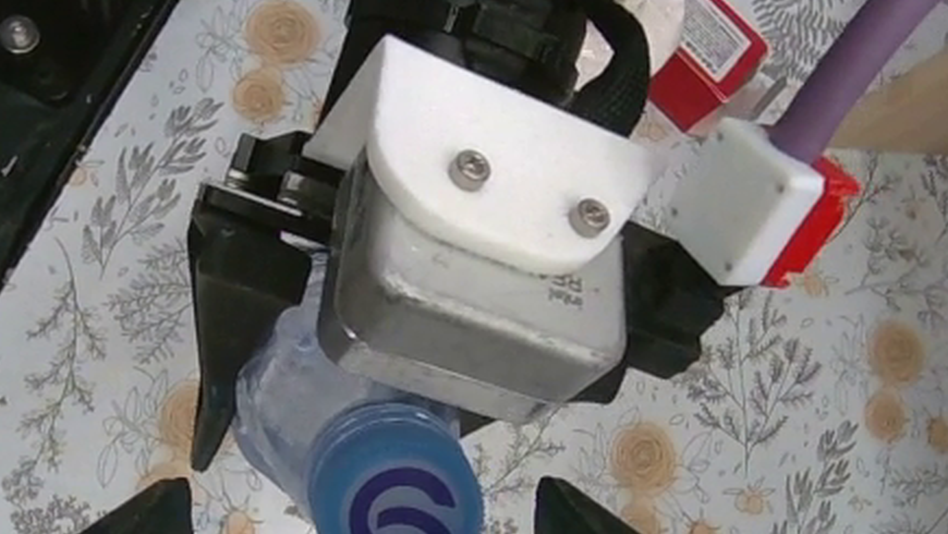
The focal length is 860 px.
Prompt: Would a person carrying the red box seen at (720,55) over to the bottle have to move it toward the right or the left side of the photo?
Response: left

Prompt: Image-space vertical direction of the blue cap seen at (395,495) relative to the red box seen at (720,55): up or down?
Response: down

Prompt: In the picture, would the blue cap seen at (395,495) be moved right or left to get to the red box seen at (720,55)?
Response: right

Prompt: quick one: in the image, would the red box seen at (720,55) go down or up to get to the bottle?
Response: down

Prompt: Which way, closer to the camera or farther from it, must the red box seen at (720,55) be carried to arrive at the bottle?
Response: closer

